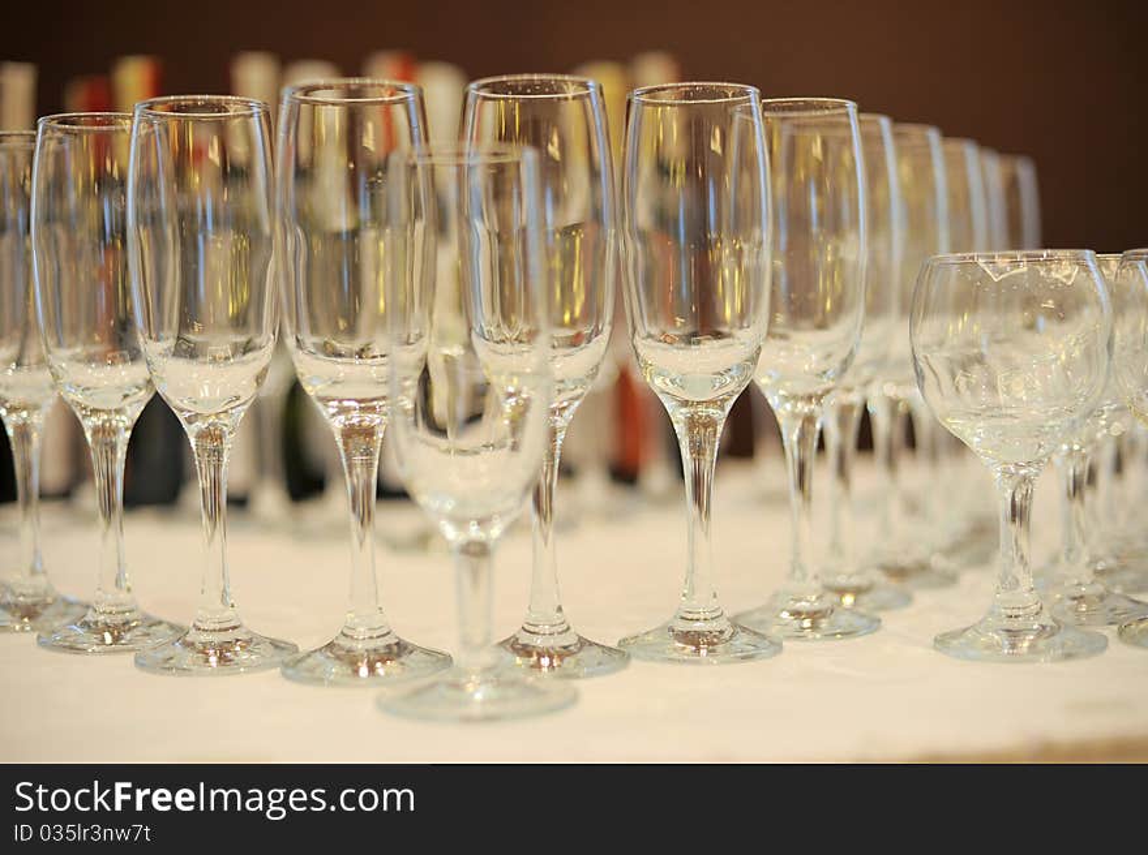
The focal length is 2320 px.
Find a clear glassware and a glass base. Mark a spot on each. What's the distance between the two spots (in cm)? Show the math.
Clear glassware: pixel (345, 329), depth ≈ 75.4 cm
Glass base: pixel (478, 697), depth ≈ 70.8 cm
Difference in the image plane ≈ 12.3 cm
Depth difference = 75.4 - 70.8 = 4.6 cm
Distance = sqrt(difference in the image plane^2 + depth difference^2) = sqrt(12.3^2 + 4.6^2) = 13.1 cm
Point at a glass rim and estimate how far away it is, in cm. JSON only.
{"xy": [1014, 257], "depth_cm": 77.7}
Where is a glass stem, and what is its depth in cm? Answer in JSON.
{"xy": [362, 523], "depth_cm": 78.4}
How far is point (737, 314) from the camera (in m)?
0.784
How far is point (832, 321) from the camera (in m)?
0.843
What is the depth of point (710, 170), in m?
0.780
